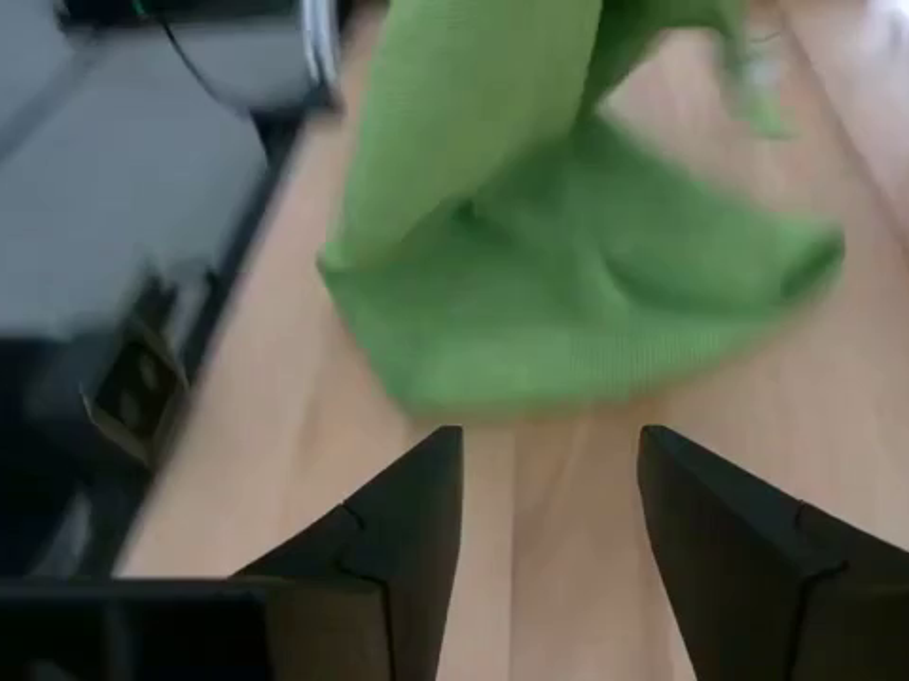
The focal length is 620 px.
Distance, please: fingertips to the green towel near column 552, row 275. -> The green towel sits 19.0 cm from the gripper's fingertips.
